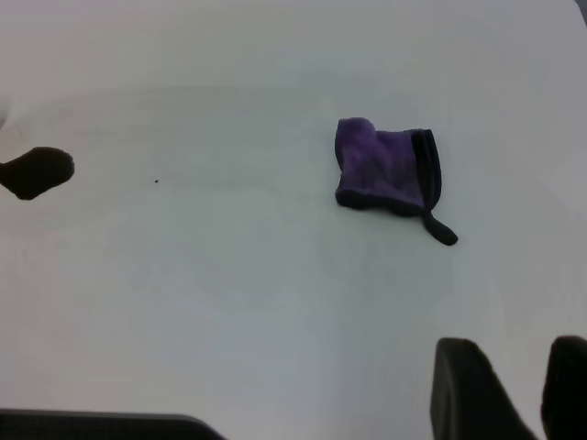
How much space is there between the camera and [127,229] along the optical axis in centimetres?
56.5

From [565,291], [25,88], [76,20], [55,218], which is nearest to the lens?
[565,291]

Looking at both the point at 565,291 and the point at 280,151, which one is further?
the point at 280,151

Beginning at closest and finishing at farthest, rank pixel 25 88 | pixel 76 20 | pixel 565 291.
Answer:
1. pixel 565 291
2. pixel 25 88
3. pixel 76 20

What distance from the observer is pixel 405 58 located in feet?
2.26

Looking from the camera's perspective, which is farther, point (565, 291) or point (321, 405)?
point (565, 291)

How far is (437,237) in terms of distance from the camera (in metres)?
0.55

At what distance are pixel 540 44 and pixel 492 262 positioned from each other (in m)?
0.33

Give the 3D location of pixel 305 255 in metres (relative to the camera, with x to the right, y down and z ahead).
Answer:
(0.017, 0.030, 0.541)

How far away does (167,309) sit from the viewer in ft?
1.69

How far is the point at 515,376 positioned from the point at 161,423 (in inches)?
11.61

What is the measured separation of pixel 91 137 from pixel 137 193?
0.10 m

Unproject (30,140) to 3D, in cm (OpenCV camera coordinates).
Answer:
(-29.1, -9.5, 63.6)

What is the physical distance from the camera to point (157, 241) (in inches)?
21.90

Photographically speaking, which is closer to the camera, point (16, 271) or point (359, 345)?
point (359, 345)

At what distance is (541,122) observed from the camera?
2.046ft

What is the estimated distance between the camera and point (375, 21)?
0.73 meters

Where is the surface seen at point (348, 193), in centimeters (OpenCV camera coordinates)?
(5.9, -3.1, 55.5)

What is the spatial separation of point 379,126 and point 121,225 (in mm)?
300

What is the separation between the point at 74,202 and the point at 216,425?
281 millimetres

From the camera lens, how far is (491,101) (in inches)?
25.34

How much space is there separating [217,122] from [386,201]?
0.22 metres

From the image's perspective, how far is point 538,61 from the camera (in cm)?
67.6
